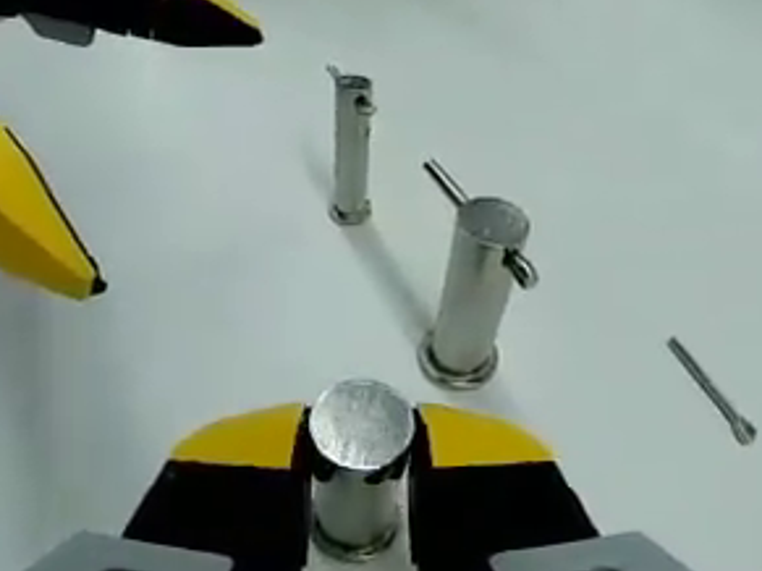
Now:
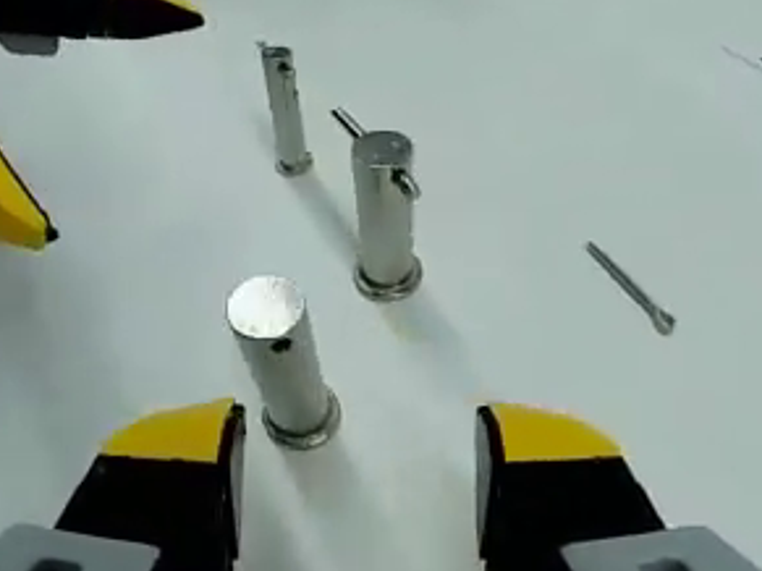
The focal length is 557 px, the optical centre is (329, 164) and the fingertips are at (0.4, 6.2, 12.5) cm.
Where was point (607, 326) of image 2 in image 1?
[687, 431]
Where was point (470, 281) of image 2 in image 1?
[547, 372]
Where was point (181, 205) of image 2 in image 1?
[226, 245]
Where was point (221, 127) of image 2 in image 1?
[270, 159]
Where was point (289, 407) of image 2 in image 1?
[357, 526]
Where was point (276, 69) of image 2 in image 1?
[351, 102]
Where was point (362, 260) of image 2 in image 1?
[433, 340]
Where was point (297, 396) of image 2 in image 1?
[368, 517]
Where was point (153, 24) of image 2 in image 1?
[204, 33]
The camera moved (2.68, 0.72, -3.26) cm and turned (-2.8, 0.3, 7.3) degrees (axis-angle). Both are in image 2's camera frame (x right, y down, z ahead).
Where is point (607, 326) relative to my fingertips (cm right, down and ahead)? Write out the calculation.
In image 1: (687, 431)
Lens distortion: too large to triangulate
Estimated depth ≈ 18.0 cm
Right of the camera ≈ 10.2 cm
Down from the camera ≈ 5.9 cm
From the fingertips = (right, down, depth) - fingertips = (10.2, 5.9, 18.0) - (0.4, 6.2, 12.5) = (9.8, -0.3, 5.5) cm
Is that point where the fingertips would close? no
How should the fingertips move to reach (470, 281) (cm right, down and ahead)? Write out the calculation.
In image 1: (547, 372)
Lens distortion: too large to triangulate
Estimated depth ≈ 20.5 cm
Right of the camera ≈ 5.4 cm
Down from the camera ≈ 4.5 cm
From the fingertips = (right, down, depth) - fingertips = (5.4, 4.5, 20.5) - (0.4, 6.2, 12.5) = (5.0, -1.7, 8.0) cm
Is that point where the fingertips would close? no
